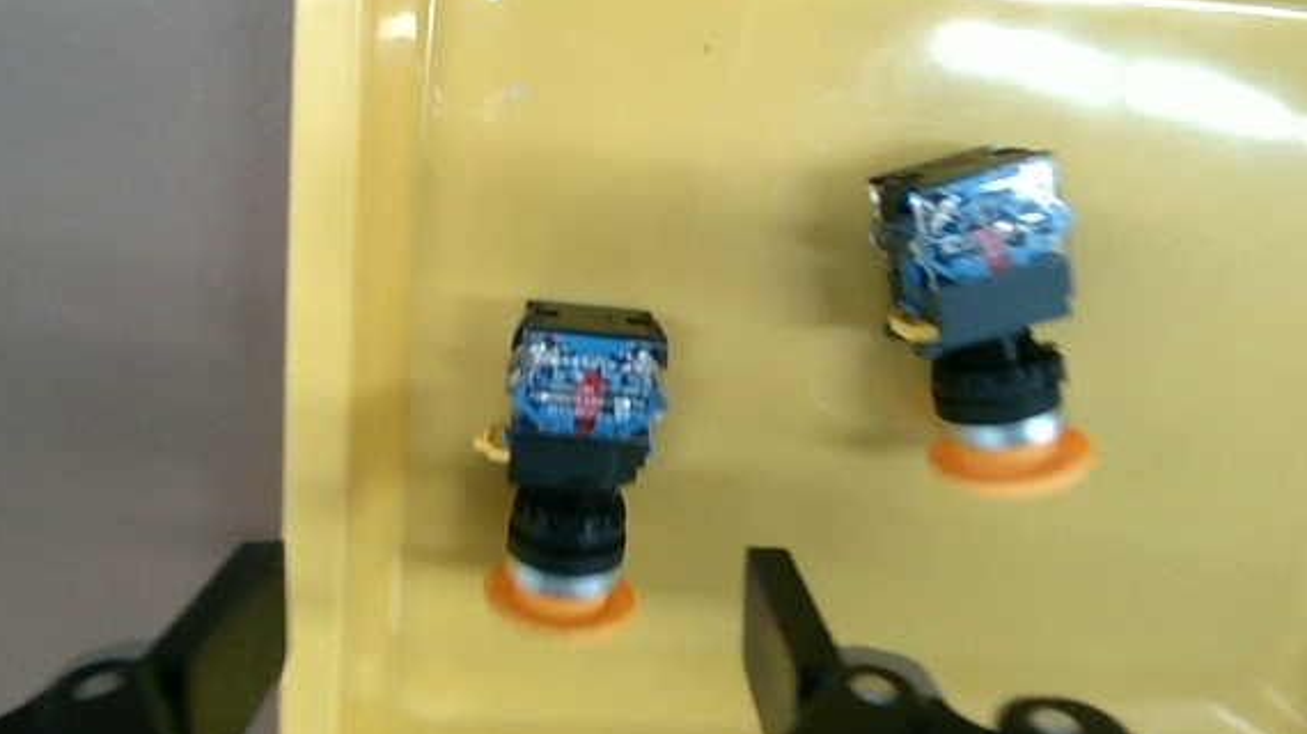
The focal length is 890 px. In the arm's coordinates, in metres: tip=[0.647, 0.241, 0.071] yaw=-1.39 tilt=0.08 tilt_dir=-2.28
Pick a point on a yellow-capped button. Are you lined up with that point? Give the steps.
Yellow-capped button: pixel (578, 446)
Going straight down, the gripper lands at: (523, 474)
Offset right in the picture ≈ 0.012 m
Offset up in the picture ≈ 0.007 m
Picture right, in the arm's axes = (cos(yaw), sin(yaw)) = (cos(-1.39), sin(-1.39)) = (0.180, -0.984)
Picture up, in the arm's axes = (-sin(yaw), cos(yaw)) = (0.984, 0.180)
Move = offset right × picture right + offset up × picture up = 0.012 × (0.180, -0.984) + 0.007 × (0.984, 0.180) = (0.009, -0.011) m
Goal = tip + move = (0.647, 0.241) + (0.009, -0.011) = (0.656, 0.230) m
Length of the move = √(0.009² + (-0.011)²) = 0.014 m
Lined up (within 0.02 m)? 0.014 < 0.02, so yes
